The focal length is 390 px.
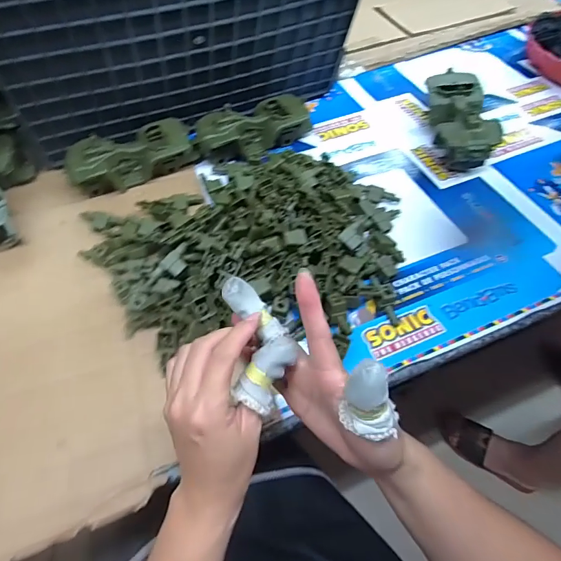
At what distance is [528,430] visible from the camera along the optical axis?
3.882ft

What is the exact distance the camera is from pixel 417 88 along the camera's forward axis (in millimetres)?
701

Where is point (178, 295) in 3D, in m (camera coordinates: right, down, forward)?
(-0.109, 0.014, 0.406)

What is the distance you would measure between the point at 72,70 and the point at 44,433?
40.7cm

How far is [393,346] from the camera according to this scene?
454 mm

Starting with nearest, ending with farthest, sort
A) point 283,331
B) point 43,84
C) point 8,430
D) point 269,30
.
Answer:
point 283,331 < point 8,430 < point 43,84 < point 269,30

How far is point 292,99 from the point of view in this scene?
0.592 m

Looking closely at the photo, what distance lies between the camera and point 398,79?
71.8 cm

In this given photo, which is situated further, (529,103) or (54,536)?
(529,103)

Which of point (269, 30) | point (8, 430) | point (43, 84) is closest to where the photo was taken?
point (8, 430)

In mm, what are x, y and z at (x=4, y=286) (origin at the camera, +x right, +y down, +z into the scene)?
(-348, 7, 462)

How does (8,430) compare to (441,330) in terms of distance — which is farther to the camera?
(441,330)

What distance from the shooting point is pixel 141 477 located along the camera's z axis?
1.186ft

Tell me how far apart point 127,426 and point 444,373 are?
1.074 meters

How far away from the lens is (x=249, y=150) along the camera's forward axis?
0.598 meters

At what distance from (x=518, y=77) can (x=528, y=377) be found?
31.32 inches

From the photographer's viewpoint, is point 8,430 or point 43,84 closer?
point 8,430

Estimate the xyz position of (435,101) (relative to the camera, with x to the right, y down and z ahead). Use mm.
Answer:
(235, -278, 611)

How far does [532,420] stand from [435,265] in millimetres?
916

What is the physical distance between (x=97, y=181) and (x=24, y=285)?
0.166 m

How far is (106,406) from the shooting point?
0.396 m

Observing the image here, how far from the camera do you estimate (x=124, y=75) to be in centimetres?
46.3

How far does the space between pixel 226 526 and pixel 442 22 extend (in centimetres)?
95.3
